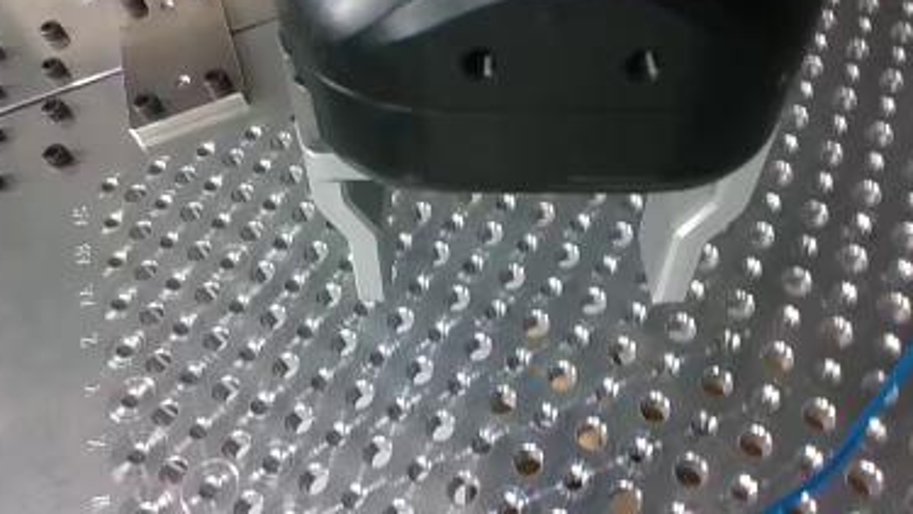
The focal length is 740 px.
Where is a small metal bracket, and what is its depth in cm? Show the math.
Pixel: (181, 69)
Opposite edges: (124, 71), (232, 41)
Size in the image = √((232 - 124)² + (71 - 41)²) = 112 px
Actual size ≈ 4.9 cm
Distance from the camera = focal length · actual size / size in the image = 740 · 4.9 / 112 = 32.4 cm
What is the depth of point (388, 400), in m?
0.229
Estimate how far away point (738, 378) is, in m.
0.218
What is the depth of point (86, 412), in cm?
24.2
